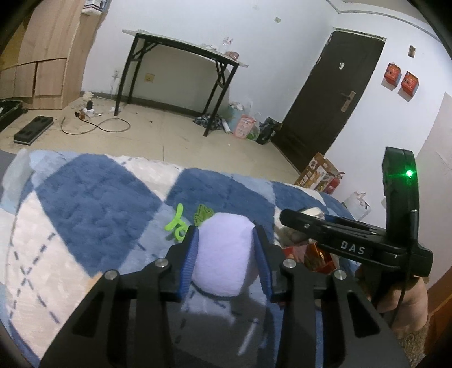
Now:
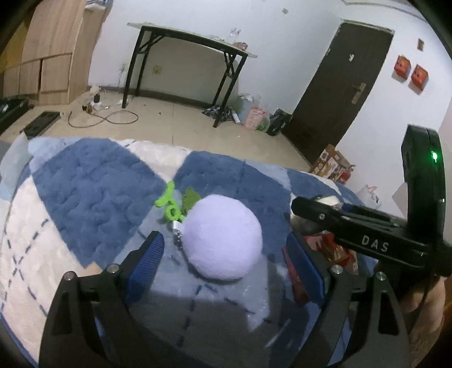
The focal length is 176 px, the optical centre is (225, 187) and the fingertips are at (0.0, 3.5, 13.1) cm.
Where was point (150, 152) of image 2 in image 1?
[145, 171]
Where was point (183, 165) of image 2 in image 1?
[176, 183]
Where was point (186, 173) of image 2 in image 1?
[178, 191]
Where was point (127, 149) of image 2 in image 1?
[124, 166]
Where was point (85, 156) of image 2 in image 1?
[85, 173]
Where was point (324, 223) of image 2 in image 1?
[309, 232]
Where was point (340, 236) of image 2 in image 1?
[322, 242]
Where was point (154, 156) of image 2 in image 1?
[149, 174]
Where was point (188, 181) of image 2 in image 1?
[180, 198]
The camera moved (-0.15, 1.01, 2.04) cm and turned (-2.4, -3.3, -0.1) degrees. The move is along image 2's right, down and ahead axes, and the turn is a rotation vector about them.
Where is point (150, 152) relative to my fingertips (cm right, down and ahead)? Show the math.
In image 1: (145, 171)
Lens distortion: too large to triangulate
Estimated depth: about 17.2 cm
Right of the camera: about -8.0 cm
Down from the camera: about -3.7 cm
Offset = (right, down, depth) - fingertips = (-8.0, -3.7, 17.2) - (0.0, 3.5, 13.1) = (-8.0, -7.2, 4.1) cm
Would the fingertips close on that exact spot? no
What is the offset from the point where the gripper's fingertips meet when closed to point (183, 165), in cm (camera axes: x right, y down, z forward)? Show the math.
In image 1: (176, 183)
Lens distortion: small
Without the rotation = (176, 183) rotated by (2.4, 3.3, 0.1) degrees = (187, 176)
Disparity in y = 176 - 165 = 11 px
Pixels from centre = 176 - 187 = -11 px
Depth = (focal length * move down - pixels from centre * move ahead) / disparity = (176 * 1.01 - (-11) * 2.04) / 11 = (177.76 - (-22.44)) / 11 = 200.2 / 11 = 18.2 cm
Right of the camera: about -4.5 cm
Down from the camera: about -2.3 cm
Offset = (right, down, depth) - fingertips = (-4.5, -2.3, 18.2) - (0.0, 3.5, 13.1) = (-4.5, -5.8, 5.1) cm
Would the fingertips close on that exact spot? no
